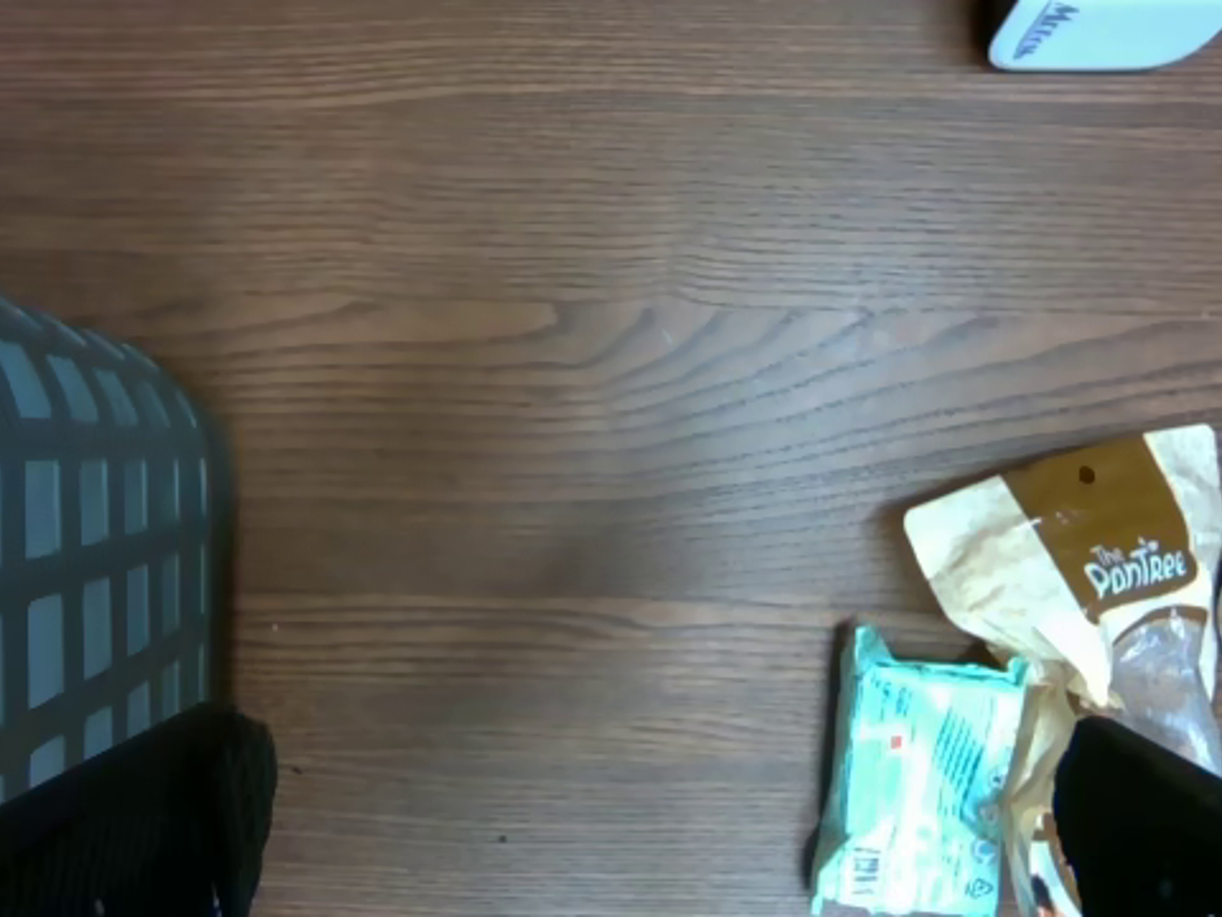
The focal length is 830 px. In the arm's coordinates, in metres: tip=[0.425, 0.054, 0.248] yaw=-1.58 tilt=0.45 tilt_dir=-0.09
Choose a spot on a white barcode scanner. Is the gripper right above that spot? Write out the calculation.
White barcode scanner: at (1045, 39)
Spot straight below the gripper: (628, 538)
Offset right in the picture ≈ 0.158 m
Offset up in the picture ≈ 0.198 m
Picture right, in the arm's axes = (cos(yaw), sin(yaw)) = (cos(-1.58), sin(-1.58)) = (-0.009, -1.000)
Picture up, in the arm's axes = (-sin(yaw), cos(yaw)) = (1.000, -0.009)
Move = offset right · picture right + offset up · picture up = 0.158 · (-0.009, -1.000) + 0.198 · (1.000, -0.009) = (0.197, -0.160) m
New position = tip + move = (0.425, 0.054) + (0.197, -0.160) = (0.622, -0.106) m
Length of the move = √(0.197² + (-0.160)²) = 0.254 m
Lined up (within 0.02 m)? 0.254 ≥ 0.02, so no
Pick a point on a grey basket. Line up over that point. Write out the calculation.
Grey basket: at (31, 457)
Spot straight below the gripper: (628, 538)
Offset right in the picture ≈ -0.146 m
Offset up in the picture ≈ 0.033 m
Picture right, in the arm's axes = (cos(yaw), sin(yaw)) = (cos(-1.58), sin(-1.58)) = (-0.009, -1.000)
Picture up, in the arm's axes = (-sin(yaw), cos(yaw)) = (1.000, -0.009)
Move = offset right · picture right + offset up · picture up = -0.146 · (-0.009, -1.000) + 0.033 · (1.000, -0.009) = (0.034, 0.146) m
New position = tip + move = (0.425, 0.054) + (0.034, 0.146) = (0.459, 0.200) m
Length of the move = √(0.034² + 0.146²) = 0.150 m
Lined up before moving (within 0.02 m)? 0.150 ≥ 0.02, so no
